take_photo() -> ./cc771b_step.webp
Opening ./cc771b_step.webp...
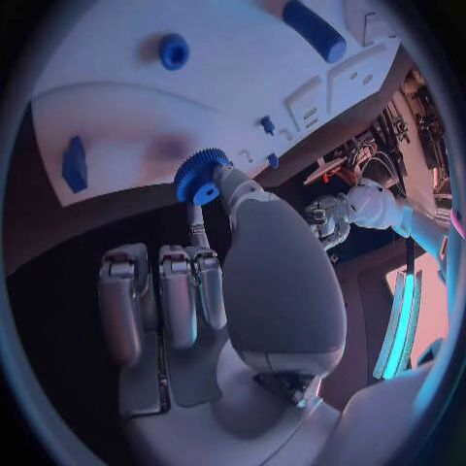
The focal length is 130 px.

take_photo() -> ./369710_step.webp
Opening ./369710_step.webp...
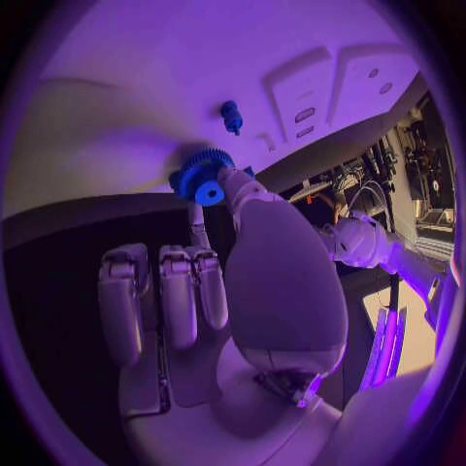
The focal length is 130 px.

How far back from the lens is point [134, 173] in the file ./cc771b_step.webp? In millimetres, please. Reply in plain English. Roughly 120 mm.
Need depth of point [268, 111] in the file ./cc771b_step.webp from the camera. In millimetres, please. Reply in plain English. It's roughly 132 mm from the lens.
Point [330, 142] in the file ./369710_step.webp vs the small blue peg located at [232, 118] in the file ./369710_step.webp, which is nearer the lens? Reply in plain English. The small blue peg located at [232, 118] in the file ./369710_step.webp is closer.
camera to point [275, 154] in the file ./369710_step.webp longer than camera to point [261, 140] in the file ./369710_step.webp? yep
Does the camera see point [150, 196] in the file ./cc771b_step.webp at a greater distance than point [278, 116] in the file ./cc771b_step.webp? yep
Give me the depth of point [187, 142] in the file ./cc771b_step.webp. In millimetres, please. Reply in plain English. Its depth is about 126 mm.
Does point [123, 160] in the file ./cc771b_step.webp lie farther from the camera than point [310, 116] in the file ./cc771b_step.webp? nope
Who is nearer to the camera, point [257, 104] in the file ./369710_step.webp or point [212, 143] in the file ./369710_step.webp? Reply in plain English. That would be point [257, 104] in the file ./369710_step.webp.
